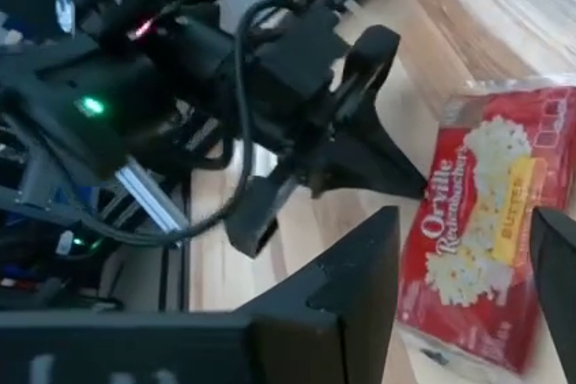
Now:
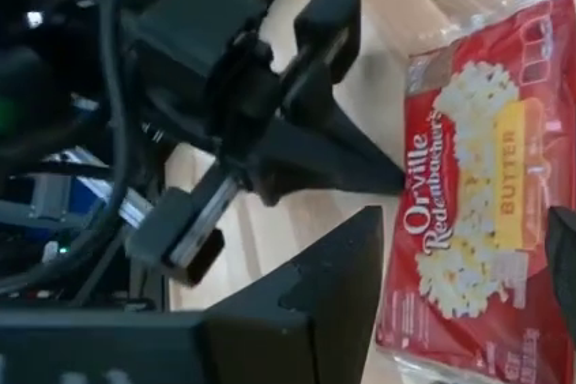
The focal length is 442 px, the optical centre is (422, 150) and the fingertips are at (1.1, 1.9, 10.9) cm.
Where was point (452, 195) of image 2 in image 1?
[465, 214]
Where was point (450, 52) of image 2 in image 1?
[483, 102]
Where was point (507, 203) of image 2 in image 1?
[506, 230]
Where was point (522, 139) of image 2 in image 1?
[527, 186]
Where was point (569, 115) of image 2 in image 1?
[567, 175]
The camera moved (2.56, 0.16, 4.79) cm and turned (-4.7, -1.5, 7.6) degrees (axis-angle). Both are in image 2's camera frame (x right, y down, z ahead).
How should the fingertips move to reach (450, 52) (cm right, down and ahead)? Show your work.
In image 1: (483, 102)
Lens distortion: small
Without the rotation = (483, 102) rotated by (4.7, 1.5, -7.6) degrees = (486, 56)
Disparity in x = 486 - 450 = 36 px
Pixels from centre = 486 - 422 = 64 px
Depth = (focal length × move right - pixels from centre × move ahead) / disparity = (442 × 2.56 - 64 × 4.79) / 36 = (1131.52 - 306.56) / 36 = 824.96 / 36 = 22.9 cm
Right of the camera = (x - centre x) × depth / focal length = (450 - 422) × 22.9 / 442 = 1.5 cm
Down from the camera = (y - centre y) × depth / focal length = (52 - 150) × 22.9 / 442 = -5.1 cm
From the fingertips = (right, down, depth) - fingertips = (1.5, -5.1, 22.9) - (1.1, 1.9, 10.9) = (0.4, -7.0, 12.0) cm
Would the fingertips close on that exact spot? no
